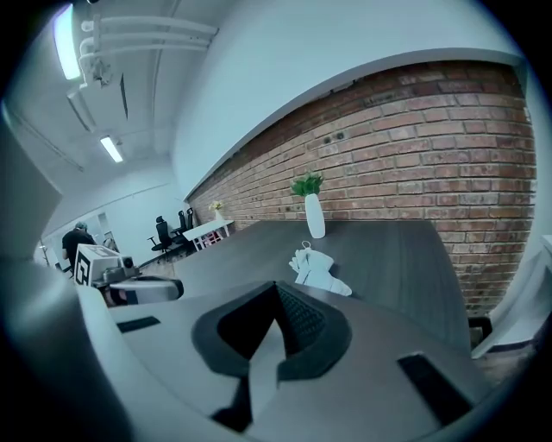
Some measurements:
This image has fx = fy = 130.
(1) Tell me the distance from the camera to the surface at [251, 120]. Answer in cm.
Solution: 71.5
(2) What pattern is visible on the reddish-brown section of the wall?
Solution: Rows of bricks with pale mortar
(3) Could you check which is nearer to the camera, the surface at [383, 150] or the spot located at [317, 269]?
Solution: spot located at [317, 269]
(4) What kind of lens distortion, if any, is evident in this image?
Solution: Wide-angle, fisheye-like distortion
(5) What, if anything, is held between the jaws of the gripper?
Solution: Nothing appears to be held
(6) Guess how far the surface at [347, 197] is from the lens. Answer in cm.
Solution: 64.0
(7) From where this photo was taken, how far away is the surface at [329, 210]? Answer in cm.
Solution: 74.1
